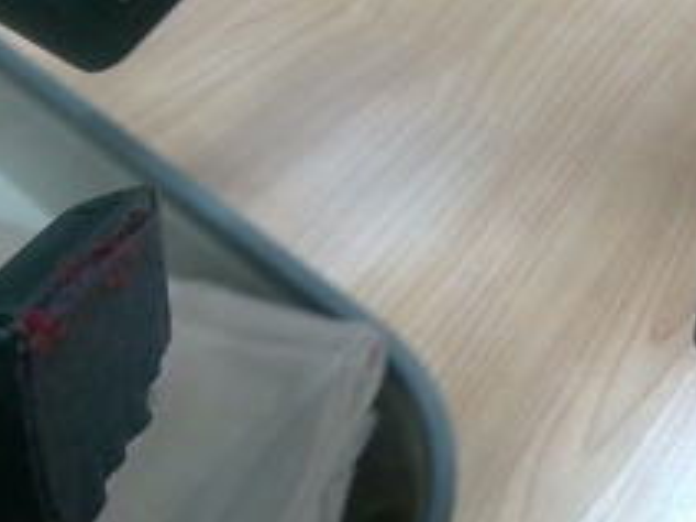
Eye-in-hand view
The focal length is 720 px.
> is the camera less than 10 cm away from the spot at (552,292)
no
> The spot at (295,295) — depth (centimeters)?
16.7 cm
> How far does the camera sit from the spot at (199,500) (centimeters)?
21.9 cm
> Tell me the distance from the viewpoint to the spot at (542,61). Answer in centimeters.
32.1 cm
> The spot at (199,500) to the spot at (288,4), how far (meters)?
0.229 m
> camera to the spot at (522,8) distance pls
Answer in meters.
0.339 m
